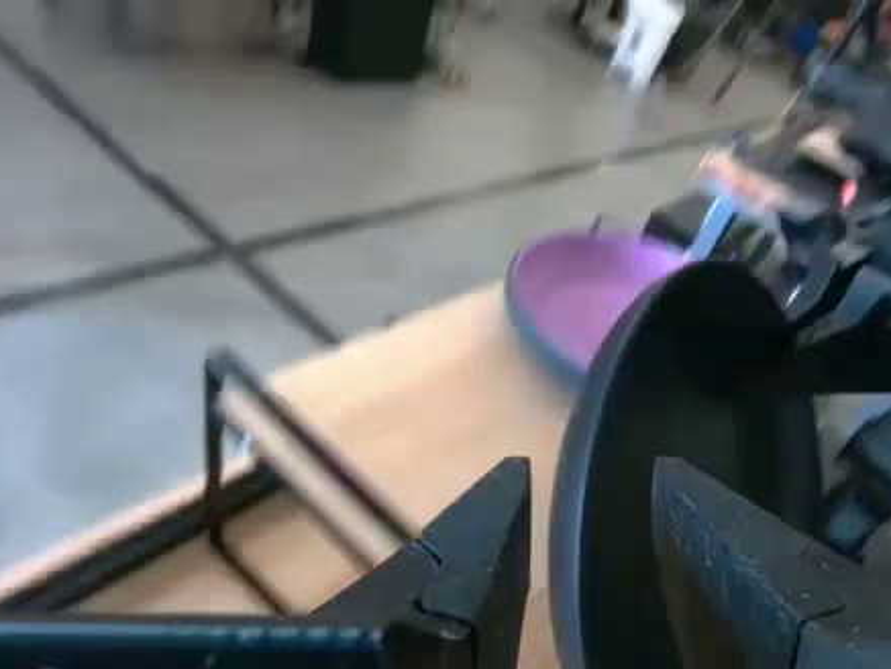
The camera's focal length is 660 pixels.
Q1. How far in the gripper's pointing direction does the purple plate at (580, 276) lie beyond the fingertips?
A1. Approximately 44.5 centimetres.

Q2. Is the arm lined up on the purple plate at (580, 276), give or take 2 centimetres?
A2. no

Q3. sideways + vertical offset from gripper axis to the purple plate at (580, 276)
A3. Right 2.1 centimetres, down 5.7 centimetres.

